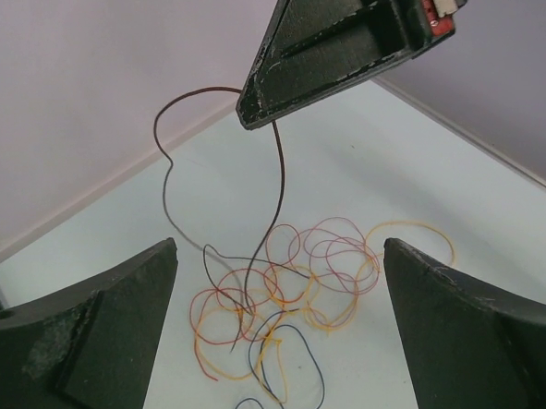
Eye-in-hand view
Prompt: How far from the camera would you say the spot at pixel column 338, row 215 is? No need to be exact. Answer in a sentence.
Response: Relative to the camera, the spot at pixel column 338, row 215 sits at a depth of 25 inches.

Prompt: whats closer to the camera the spot at pixel column 485, row 349 or the spot at pixel column 352, row 62
Answer in a sentence.
Response: Of the spot at pixel column 485, row 349 and the spot at pixel column 352, row 62, the shallower in depth is the spot at pixel column 485, row 349.

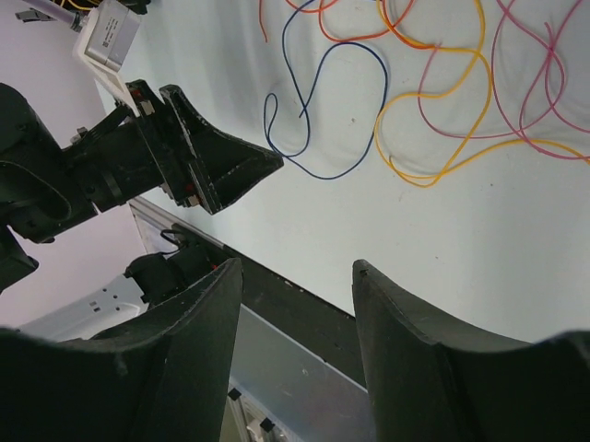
Prompt: How far from the camera would you say the spot at pixel column 292, row 367 is? No need to be exact. Answer in a sentence.
Response: Relative to the camera, the spot at pixel column 292, row 367 sits at a depth of 25 inches.

Prompt: whats closer to the camera the spot at pixel column 126, row 284 or the spot at pixel column 501, row 226
Answer in a sentence.
Response: Of the spot at pixel column 126, row 284 and the spot at pixel column 501, row 226, the shallower in depth is the spot at pixel column 501, row 226.

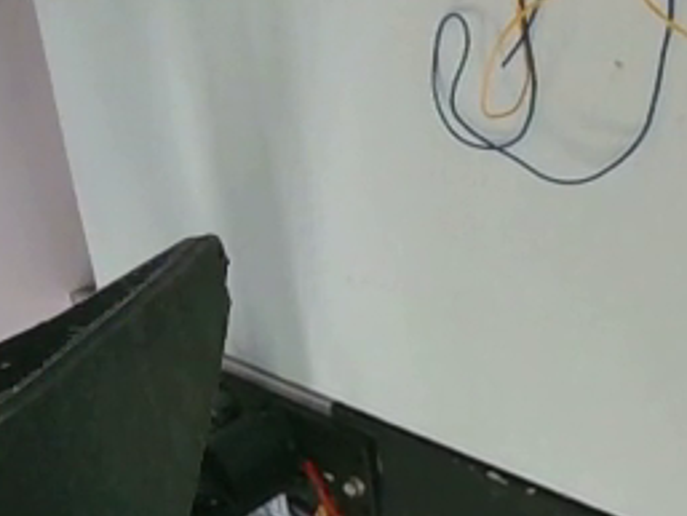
Prompt: How far from the camera would you say the spot at pixel column 429, row 215 is? No need to be exact. Answer in a sentence.
Response: Relative to the camera, the spot at pixel column 429, row 215 sits at a depth of 23 inches.

Prompt: whats closer to the camera the spot at pixel column 185, row 260 or the spot at pixel column 121, row 466
Answer in a sentence.
Response: Of the spot at pixel column 185, row 260 and the spot at pixel column 121, row 466, the shallower in depth is the spot at pixel column 121, row 466.

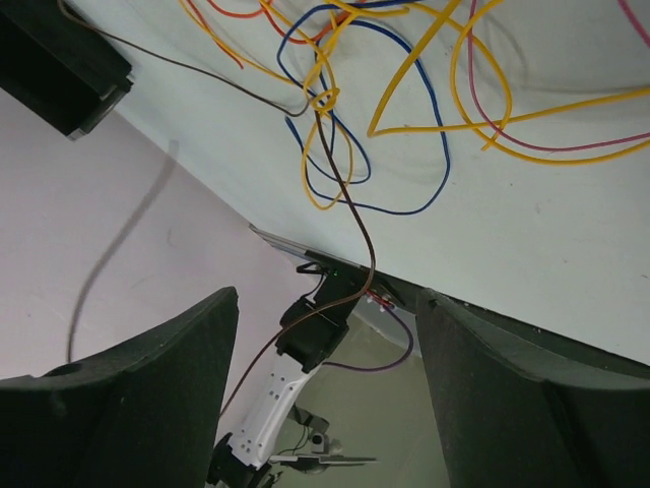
Prompt: How far from the camera would you say the spot at pixel column 468, row 454 is? No need to be exact. Answer in a sentence.
Response: Relative to the camera, the spot at pixel column 468, row 454 sits at a depth of 4 inches.

Prompt: whats closer to the camera the spot at pixel column 469, row 353 or the spot at pixel column 607, row 103
Answer in a sentence.
Response: Of the spot at pixel column 469, row 353 and the spot at pixel column 607, row 103, the shallower in depth is the spot at pixel column 469, row 353.

